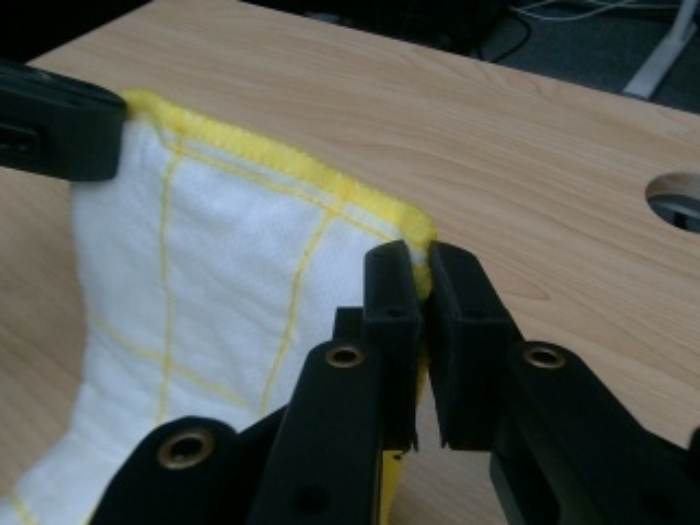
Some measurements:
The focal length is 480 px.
**Question:** Kindly provide the distance between pixel (x=337, y=272) and pixel (x=617, y=169). [mm] A rough figure will do.
**Answer:** approx. 243 mm

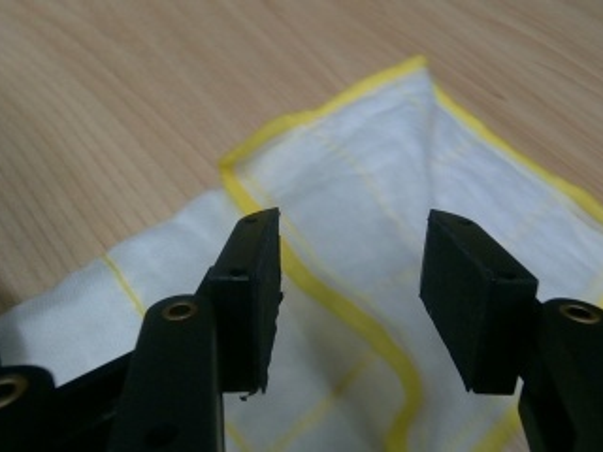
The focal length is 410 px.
**Question:** Kindly provide the distance between pixel (x=289, y=324) and pixel (x=253, y=345). [mm] A rough figure will do.
**Answer:** approx. 68 mm

